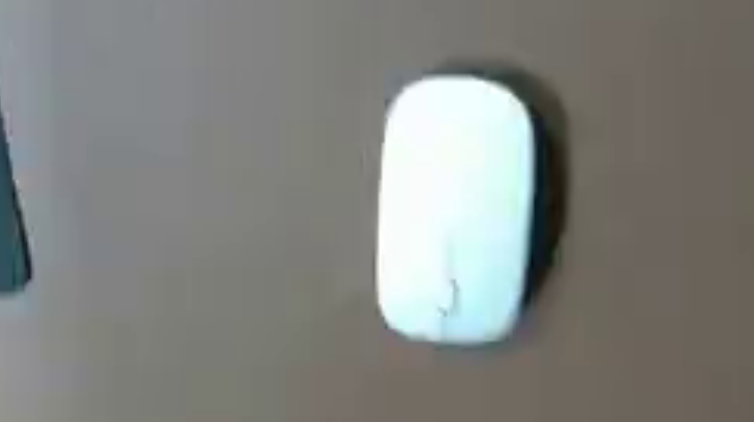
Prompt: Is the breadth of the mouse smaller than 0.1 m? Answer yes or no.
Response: Yes.

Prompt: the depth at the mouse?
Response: 0.456 m.

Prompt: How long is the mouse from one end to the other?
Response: 0.110 m.

